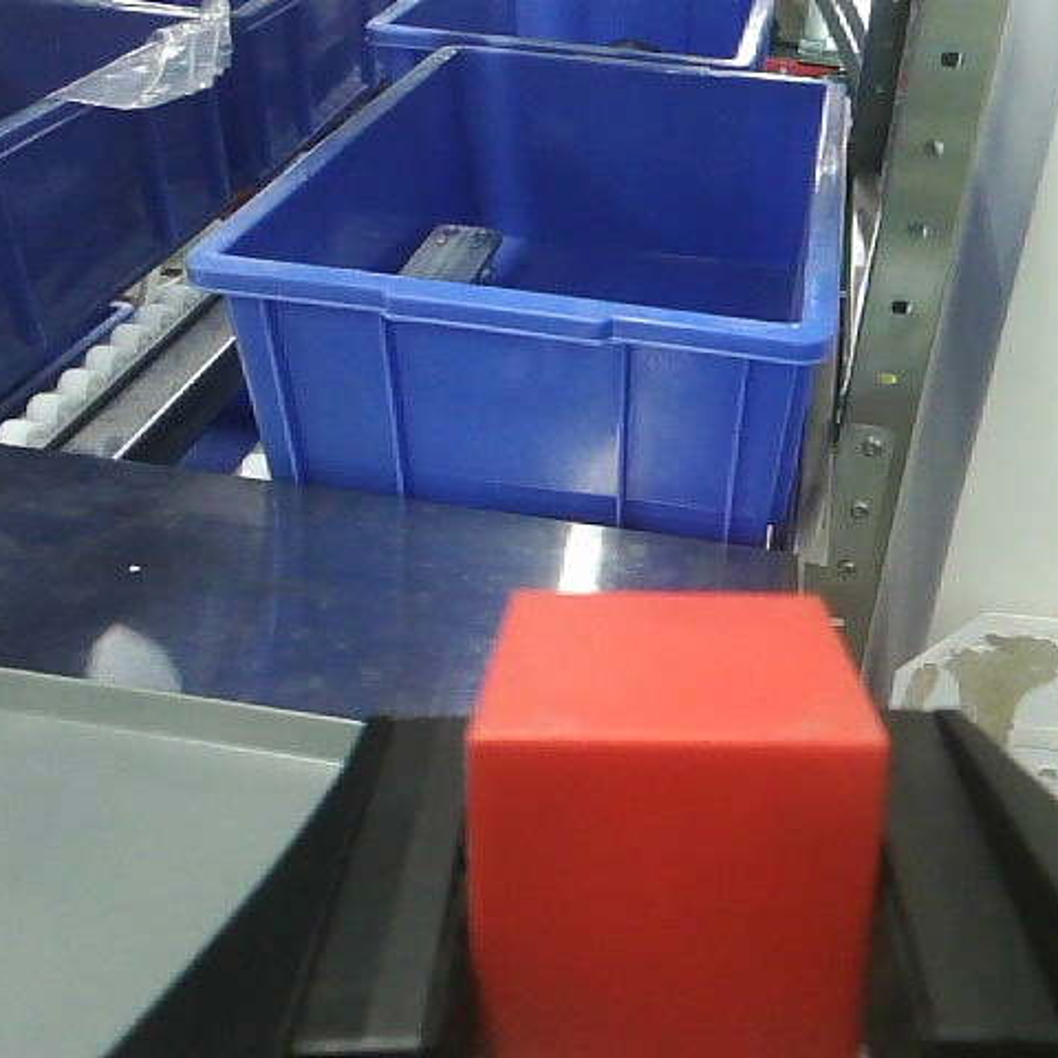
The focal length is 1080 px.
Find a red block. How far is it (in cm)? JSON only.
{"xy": [677, 750], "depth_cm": 8.2}
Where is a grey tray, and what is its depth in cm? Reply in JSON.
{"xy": [124, 814], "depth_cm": 42.6}
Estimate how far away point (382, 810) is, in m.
0.09
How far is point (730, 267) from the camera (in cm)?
100.2
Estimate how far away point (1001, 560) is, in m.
0.86
